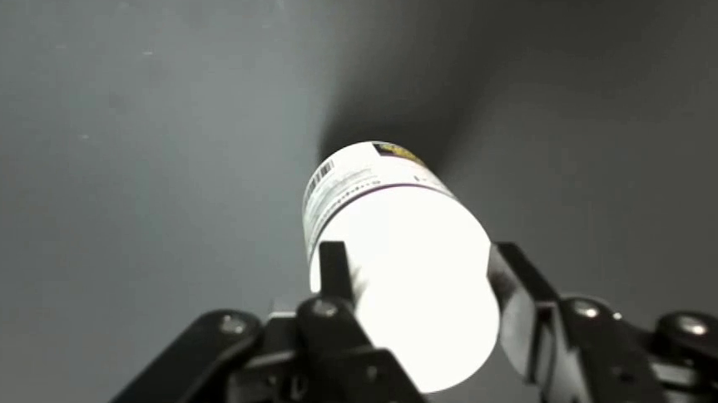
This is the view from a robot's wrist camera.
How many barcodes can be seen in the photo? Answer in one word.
One
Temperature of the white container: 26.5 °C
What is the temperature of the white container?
The white container's temperature is 26.5 °C.
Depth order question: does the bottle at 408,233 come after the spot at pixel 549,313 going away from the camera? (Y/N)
Y
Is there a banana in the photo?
No, there isn't.
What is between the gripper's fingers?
A white bottle with a label
